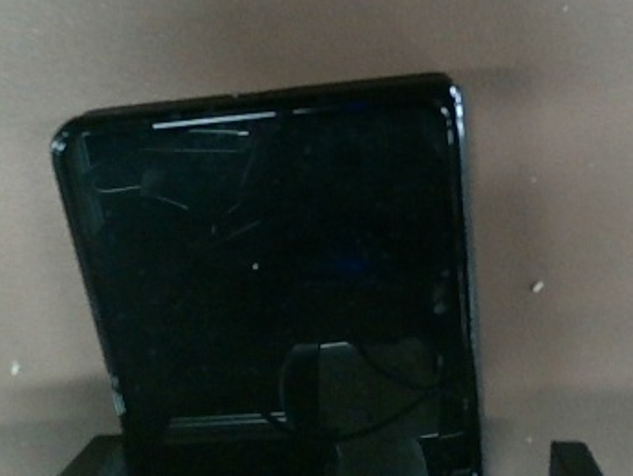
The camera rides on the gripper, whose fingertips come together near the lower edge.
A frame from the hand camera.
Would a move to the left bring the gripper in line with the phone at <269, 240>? Yep.
